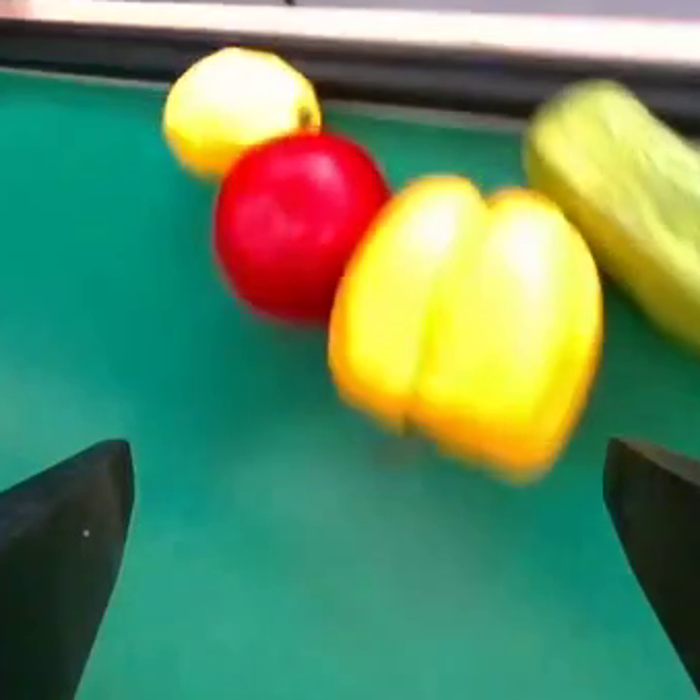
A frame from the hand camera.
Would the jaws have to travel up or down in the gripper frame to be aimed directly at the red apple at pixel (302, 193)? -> Up
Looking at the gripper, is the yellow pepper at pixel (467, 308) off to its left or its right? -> Right
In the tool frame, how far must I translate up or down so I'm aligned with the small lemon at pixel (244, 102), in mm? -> Up 56 millimeters
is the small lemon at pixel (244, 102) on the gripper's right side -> No
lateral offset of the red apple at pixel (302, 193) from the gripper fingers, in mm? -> Left 17 millimeters
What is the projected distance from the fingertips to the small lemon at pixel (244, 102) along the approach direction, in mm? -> 176 millimeters
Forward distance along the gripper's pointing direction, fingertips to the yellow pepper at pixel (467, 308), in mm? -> 77 millimeters
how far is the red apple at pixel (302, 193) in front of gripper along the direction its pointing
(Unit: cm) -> 13.1 centimeters
